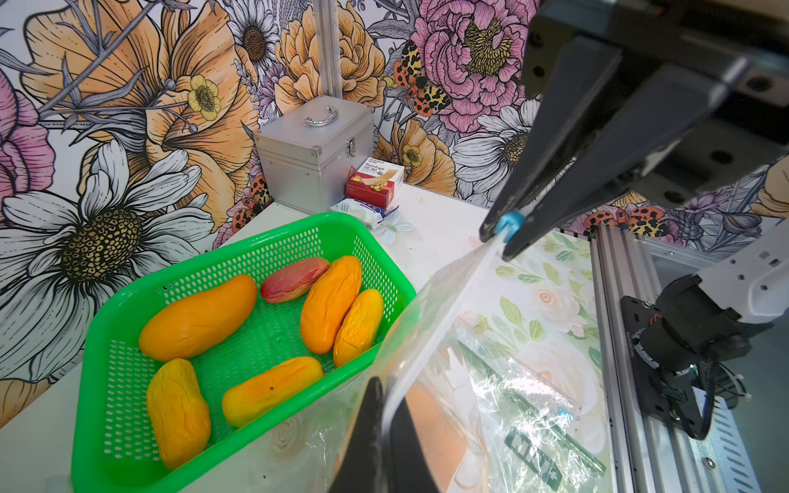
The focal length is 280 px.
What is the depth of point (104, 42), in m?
0.335
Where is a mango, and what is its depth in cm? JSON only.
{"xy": [195, 322], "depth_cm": 38.4}
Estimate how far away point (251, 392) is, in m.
0.340
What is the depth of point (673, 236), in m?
0.635
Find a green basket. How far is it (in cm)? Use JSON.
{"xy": [116, 463], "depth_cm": 26.9}
